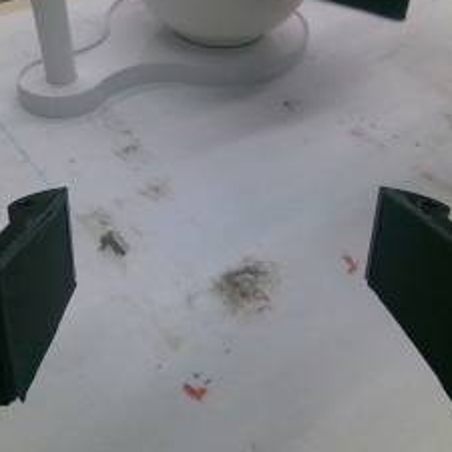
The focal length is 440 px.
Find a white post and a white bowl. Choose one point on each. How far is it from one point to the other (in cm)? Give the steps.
White post: at (53, 53), depth ≈ 27.8 cm
White bowl: at (221, 11), depth ≈ 29.2 cm
Offset in the image plane ≈ 11.4 cm
Depth offset = 29.2 − 27.8 = 1.4 cm
Straight-line distance = √(offset in the image plane² + depth offset²) = √(11.4² + 1.4²) = 11.5 cm
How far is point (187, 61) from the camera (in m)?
0.319
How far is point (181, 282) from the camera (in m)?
0.205
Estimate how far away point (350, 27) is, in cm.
40.5
